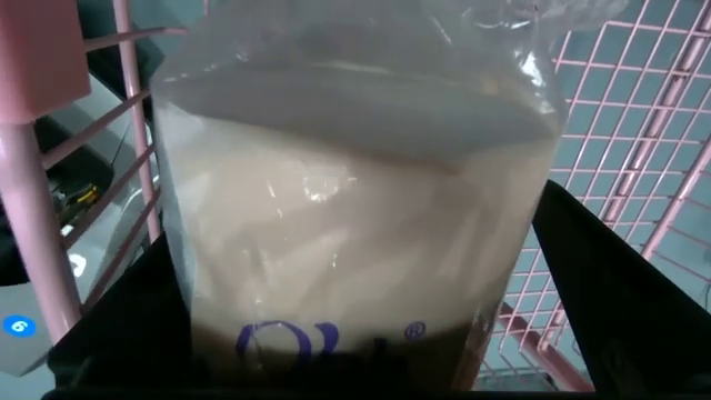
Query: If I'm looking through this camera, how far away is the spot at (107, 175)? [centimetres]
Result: ~56.8 cm.
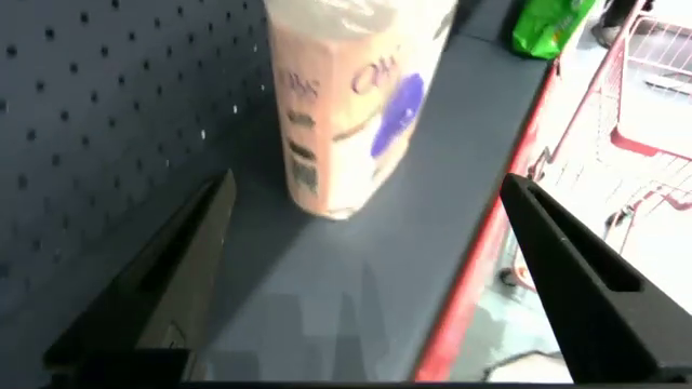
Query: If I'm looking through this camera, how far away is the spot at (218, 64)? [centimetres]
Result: ~36.0 cm.
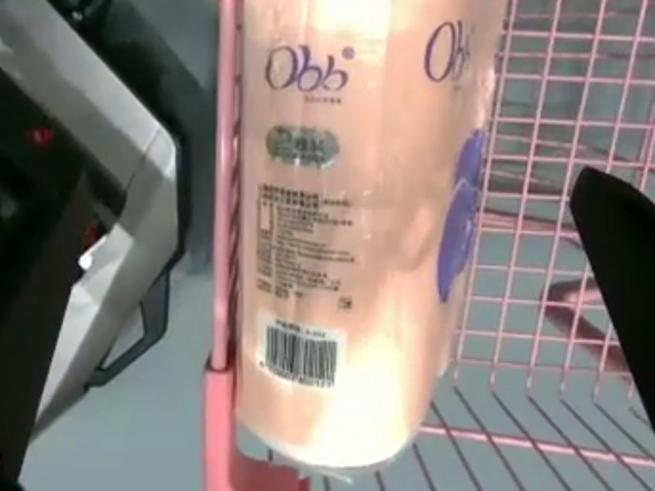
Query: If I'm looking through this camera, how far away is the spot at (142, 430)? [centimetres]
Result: ~101.7 cm.
